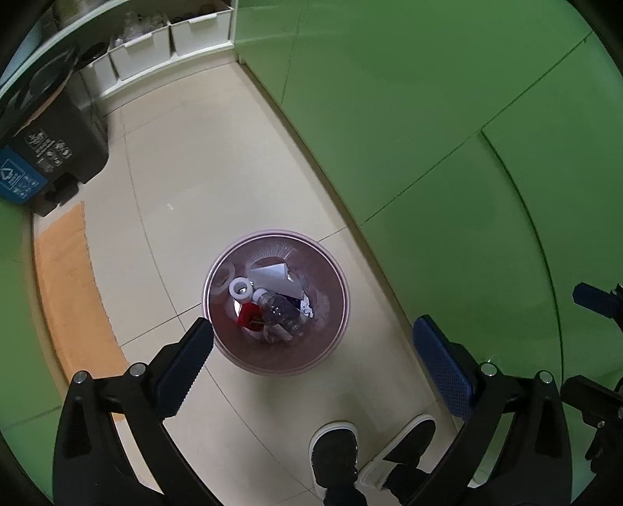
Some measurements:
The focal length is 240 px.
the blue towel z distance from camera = No blue towel in view
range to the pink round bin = 14 inches
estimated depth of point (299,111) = 20 inches
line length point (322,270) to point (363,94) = 12 inches
